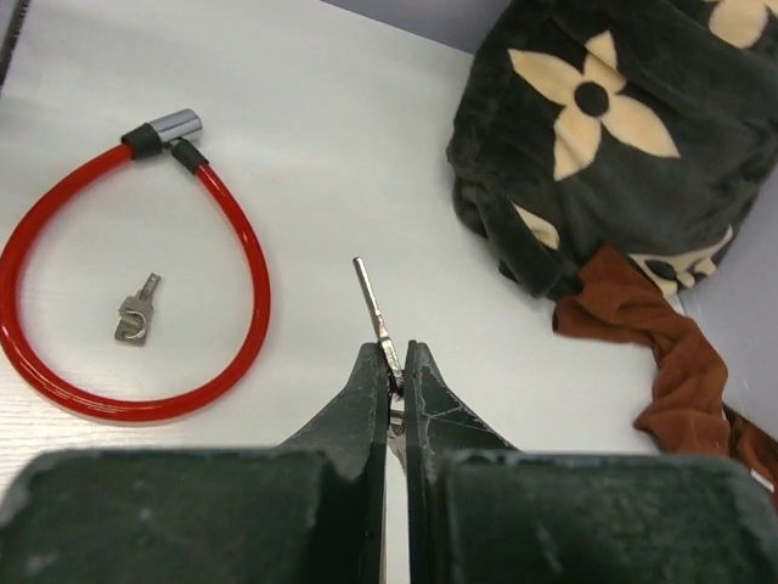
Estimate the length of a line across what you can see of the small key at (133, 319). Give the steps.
Real span ≈ 4.1 cm
Opposite edges: (127, 343), (142, 286)
Apparent span = sqrt((142 - 127)^2 + (343 - 286)^2) = 59 px
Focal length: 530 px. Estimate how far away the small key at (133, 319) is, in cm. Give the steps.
Depth = focal length * real span / apparent span = 530 * 4.1 / 59 = 36.8 cm
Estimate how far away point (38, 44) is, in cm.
41.8
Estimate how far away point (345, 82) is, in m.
0.559
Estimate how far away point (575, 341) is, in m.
0.528
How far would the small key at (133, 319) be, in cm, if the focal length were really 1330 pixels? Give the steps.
Depth = focal length * real span / apparent span = 1330 * 4.1 / 59 = 92.4 cm
